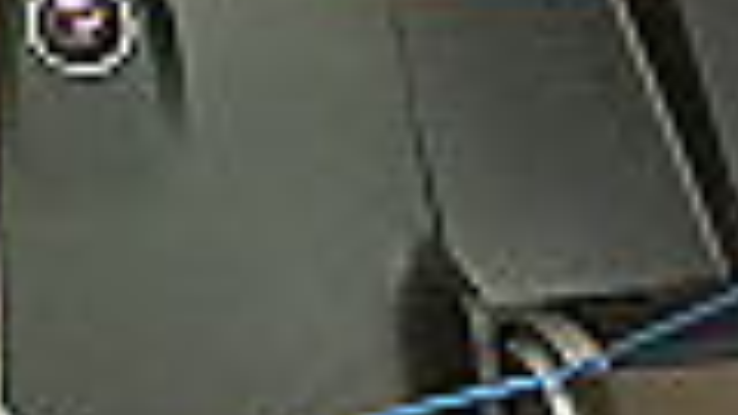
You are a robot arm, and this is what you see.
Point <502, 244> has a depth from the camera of 48.1 cm.
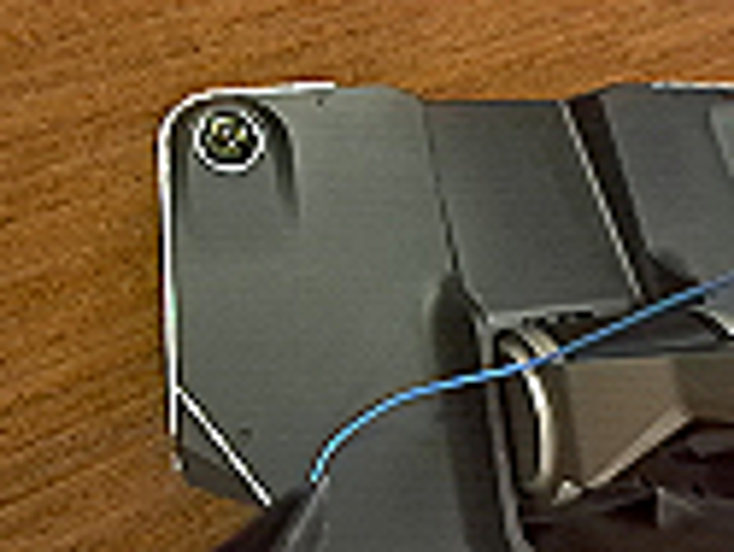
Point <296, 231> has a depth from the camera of 43.6 cm.
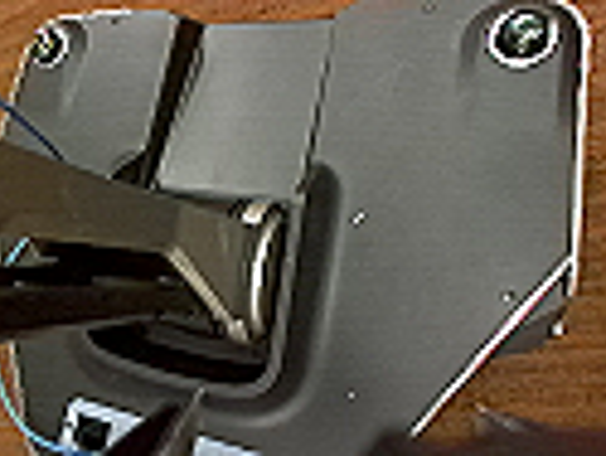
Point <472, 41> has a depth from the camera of 43.1 cm.
